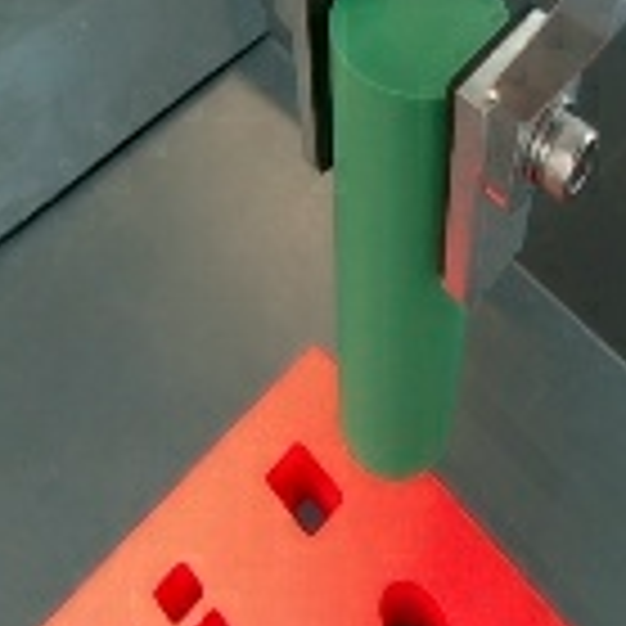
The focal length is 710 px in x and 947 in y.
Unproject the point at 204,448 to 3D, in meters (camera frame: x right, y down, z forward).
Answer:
(-0.063, 0.061, 0.423)

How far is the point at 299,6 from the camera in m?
0.130

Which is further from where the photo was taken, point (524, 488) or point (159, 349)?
point (159, 349)

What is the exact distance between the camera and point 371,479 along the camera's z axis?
0.351 m

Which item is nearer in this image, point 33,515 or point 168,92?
point 33,515

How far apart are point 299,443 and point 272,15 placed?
31.7 centimetres

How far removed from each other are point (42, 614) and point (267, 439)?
0.470 feet

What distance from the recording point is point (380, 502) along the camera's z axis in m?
0.345

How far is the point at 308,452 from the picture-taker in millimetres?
362

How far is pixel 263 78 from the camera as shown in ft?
1.861

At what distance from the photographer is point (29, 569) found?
398 mm

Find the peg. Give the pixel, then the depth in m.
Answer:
(398, 285), 0.142 m

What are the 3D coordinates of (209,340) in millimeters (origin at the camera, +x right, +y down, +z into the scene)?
(-66, 13, 459)

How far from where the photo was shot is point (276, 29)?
0.579 m

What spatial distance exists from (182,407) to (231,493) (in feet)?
0.312

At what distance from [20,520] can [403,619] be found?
0.223 meters

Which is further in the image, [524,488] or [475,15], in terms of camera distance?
[524,488]

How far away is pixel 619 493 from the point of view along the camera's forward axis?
1.273ft
